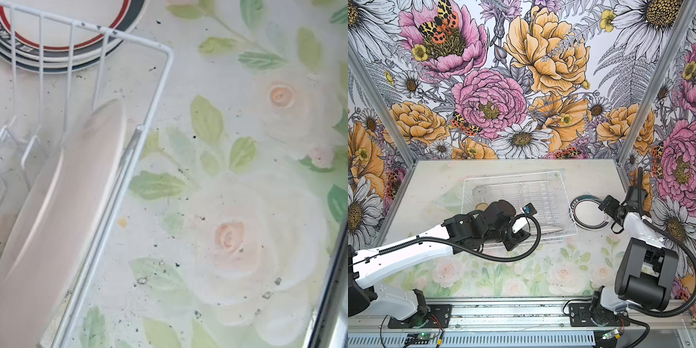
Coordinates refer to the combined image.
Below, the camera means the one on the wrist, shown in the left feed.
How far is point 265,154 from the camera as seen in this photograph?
376mm

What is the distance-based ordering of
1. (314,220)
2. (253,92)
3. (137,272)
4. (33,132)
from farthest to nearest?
(253,92), (314,220), (33,132), (137,272)

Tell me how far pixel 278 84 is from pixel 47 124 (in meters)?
0.238

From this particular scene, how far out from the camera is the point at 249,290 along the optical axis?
1.061ft

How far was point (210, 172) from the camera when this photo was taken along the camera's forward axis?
357mm

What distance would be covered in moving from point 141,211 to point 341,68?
25.4cm

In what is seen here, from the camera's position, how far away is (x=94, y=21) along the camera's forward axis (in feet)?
1.203

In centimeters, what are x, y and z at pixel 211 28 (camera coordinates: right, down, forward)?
(3.4, -14.7, 42.3)

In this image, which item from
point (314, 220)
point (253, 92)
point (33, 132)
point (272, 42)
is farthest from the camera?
point (272, 42)

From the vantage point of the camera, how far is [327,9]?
1.511 ft

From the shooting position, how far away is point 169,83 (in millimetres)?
385

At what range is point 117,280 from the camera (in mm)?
298

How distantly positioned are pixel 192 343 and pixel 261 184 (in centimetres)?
15.1

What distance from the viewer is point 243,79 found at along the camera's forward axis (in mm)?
405

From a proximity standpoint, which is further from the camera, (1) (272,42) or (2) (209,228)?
(1) (272,42)

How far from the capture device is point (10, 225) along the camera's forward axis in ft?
0.953

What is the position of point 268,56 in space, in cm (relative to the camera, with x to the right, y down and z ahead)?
(8.9, -11.4, 42.2)

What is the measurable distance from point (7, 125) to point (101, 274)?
0.171 metres

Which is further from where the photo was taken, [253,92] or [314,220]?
[253,92]

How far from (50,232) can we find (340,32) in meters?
0.403

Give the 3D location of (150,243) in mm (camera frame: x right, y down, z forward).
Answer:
(-24, 58, 317)

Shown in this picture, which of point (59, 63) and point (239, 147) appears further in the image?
point (239, 147)

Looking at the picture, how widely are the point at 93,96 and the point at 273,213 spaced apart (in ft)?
0.656
